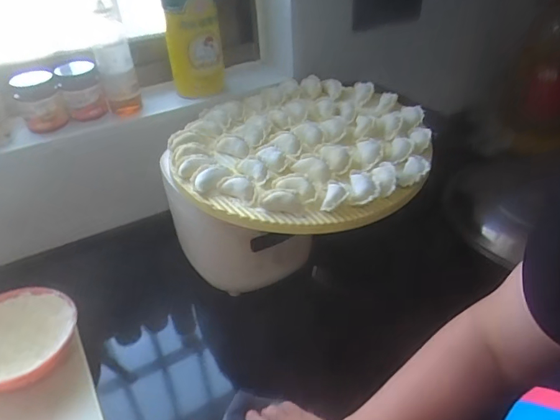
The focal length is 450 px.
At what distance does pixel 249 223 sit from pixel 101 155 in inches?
14.25

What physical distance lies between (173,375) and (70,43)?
1.042m

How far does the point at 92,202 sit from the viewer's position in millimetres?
848

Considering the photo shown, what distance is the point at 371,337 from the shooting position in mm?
786

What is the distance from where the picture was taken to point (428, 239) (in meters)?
0.747

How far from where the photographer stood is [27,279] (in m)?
0.731

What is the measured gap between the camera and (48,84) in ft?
2.371

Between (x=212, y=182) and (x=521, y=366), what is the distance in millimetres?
410

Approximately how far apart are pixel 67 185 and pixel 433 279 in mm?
663

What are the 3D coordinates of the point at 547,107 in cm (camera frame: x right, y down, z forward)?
(60.3, -23.2, 101.3)

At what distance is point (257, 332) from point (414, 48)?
0.802 meters

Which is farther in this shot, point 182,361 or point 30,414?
point 182,361

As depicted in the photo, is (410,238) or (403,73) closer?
(410,238)

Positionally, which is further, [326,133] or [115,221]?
[115,221]

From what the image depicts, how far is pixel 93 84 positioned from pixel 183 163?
0.261m

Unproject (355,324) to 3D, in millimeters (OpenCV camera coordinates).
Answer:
(130, 199, 779)

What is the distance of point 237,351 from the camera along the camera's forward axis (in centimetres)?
76.9

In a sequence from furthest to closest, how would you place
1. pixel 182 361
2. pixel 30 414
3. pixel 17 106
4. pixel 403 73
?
pixel 182 361, pixel 403 73, pixel 17 106, pixel 30 414

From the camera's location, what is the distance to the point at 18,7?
3.314 feet

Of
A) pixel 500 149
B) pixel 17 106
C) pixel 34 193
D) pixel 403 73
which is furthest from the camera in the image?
pixel 403 73

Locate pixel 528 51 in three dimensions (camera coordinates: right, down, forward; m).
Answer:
(0.517, -0.329, 0.936)

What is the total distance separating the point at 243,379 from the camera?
780 millimetres

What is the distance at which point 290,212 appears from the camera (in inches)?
22.26
